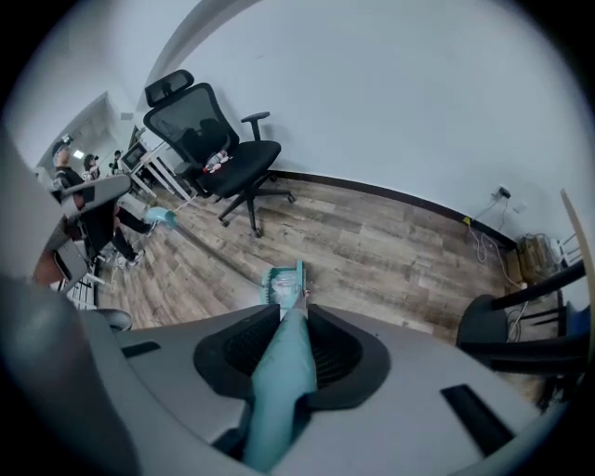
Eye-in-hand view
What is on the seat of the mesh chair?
A small red and white item is on the seat of the mesh chair.
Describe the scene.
A wide fisheye view shows a room with a wood-look floor and pale walls, with a gripper holding a teal tool in the foreground. A black mesh office chair stands near the wall, and people in dark clothes are at the left. Cables hang from a wall outlet on the right.
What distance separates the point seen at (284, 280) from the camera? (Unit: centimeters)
I'd estimate 78.2 cm.
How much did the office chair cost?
The photo doesn't show what the office chair cost.
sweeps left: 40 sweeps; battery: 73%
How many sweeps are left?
There are 40 sweeps left.
